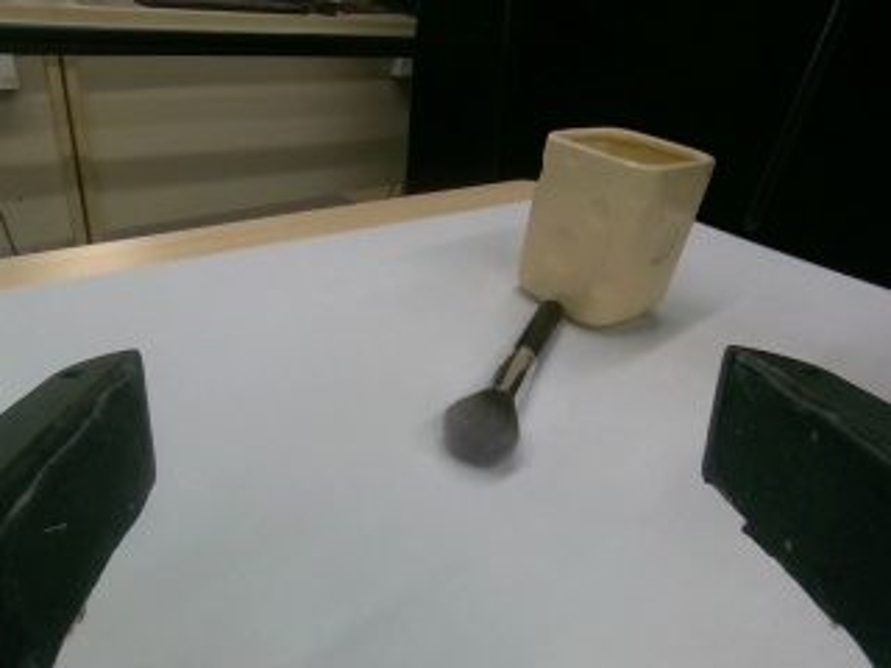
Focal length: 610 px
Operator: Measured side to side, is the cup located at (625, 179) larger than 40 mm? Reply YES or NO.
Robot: YES
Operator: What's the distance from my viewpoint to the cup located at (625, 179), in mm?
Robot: 338
